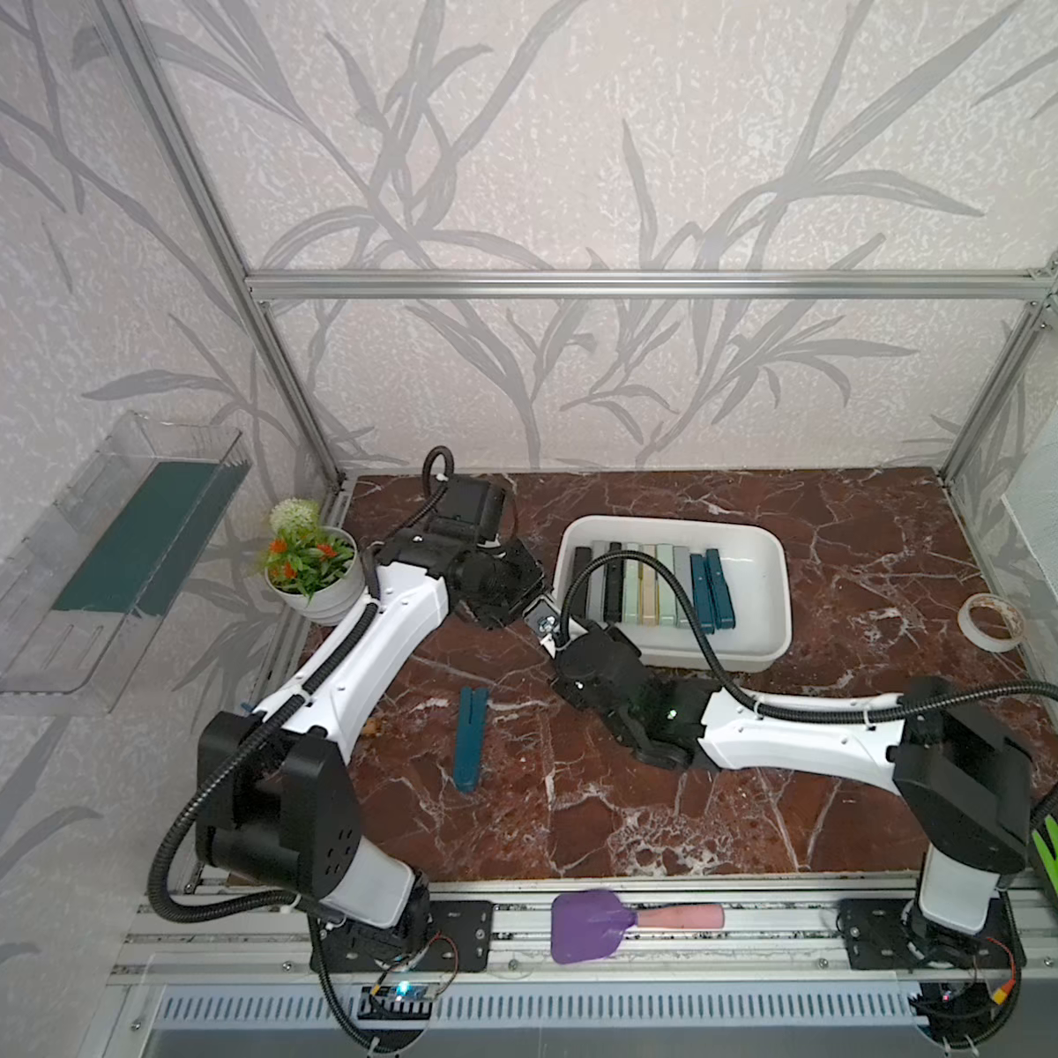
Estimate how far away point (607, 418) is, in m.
1.182
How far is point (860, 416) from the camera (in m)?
1.186
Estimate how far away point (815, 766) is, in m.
0.536
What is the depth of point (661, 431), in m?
1.207
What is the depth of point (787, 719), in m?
0.540
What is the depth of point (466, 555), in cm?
61.3
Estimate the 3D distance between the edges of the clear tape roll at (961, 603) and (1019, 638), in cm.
9.9
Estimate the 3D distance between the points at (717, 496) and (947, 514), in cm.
41.4
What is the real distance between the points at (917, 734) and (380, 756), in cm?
69.7
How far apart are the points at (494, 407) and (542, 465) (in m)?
0.155
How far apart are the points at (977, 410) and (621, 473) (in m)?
0.644
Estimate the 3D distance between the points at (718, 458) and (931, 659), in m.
0.516
